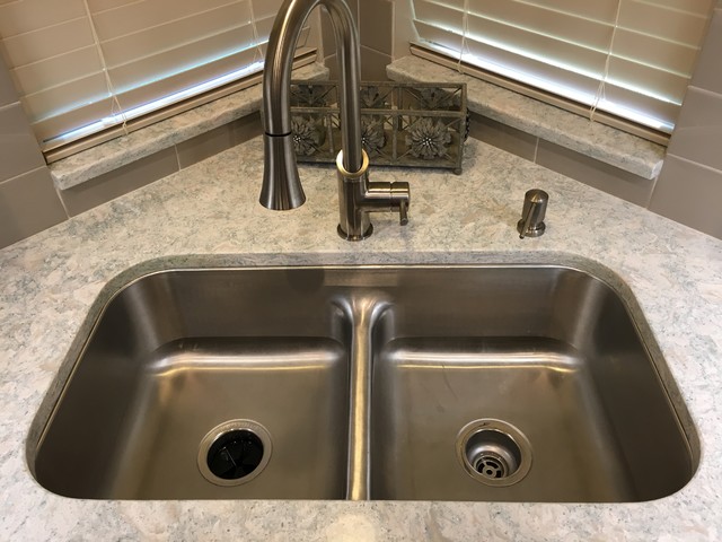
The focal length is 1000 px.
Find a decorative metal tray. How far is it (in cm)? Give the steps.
Location: (384, 122)
Endpoints: (293, 117), (467, 127)
Size in pixels = sqrt((467 - 293)^2 + (127 - 117)^2) = 174 px
True size: about 27.2 cm
Depth = focal length * true size / size in pixels = 1000 * 27.2 / 174 = 156.3 cm
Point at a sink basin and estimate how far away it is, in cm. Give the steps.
Location: (367, 392)
Endpoints: (60, 392), (678, 401)
Size in pixels = sqrt((678 - 60)^2 + (401 - 392)^2) = 618 px
True size: about 89.9 cm
Depth = focal length * true size / size in pixels = 1000 * 89.9 / 618 = 145.5 cm
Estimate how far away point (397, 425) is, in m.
1.445
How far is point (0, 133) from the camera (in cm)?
138.6
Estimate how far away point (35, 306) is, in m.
1.379
